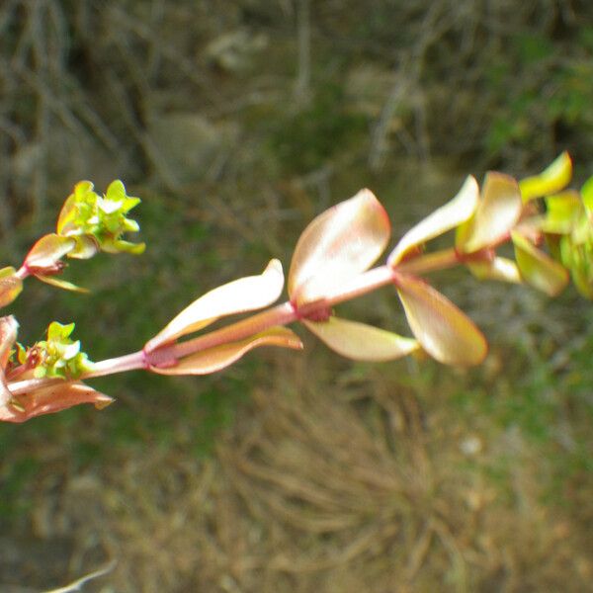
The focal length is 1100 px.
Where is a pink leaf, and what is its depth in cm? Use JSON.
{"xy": [231, 353], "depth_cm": 11.8}
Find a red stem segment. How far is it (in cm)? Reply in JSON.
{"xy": [258, 319], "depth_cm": 12.1}
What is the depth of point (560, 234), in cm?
11.6
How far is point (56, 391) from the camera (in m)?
0.12
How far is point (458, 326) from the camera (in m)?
0.12
